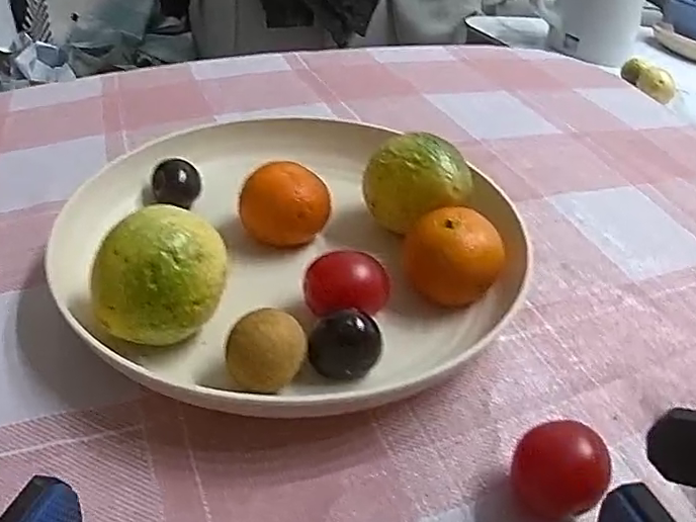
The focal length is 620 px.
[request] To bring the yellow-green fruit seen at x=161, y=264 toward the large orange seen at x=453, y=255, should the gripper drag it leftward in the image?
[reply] no
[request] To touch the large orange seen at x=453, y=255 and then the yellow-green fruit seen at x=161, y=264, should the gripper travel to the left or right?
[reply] left
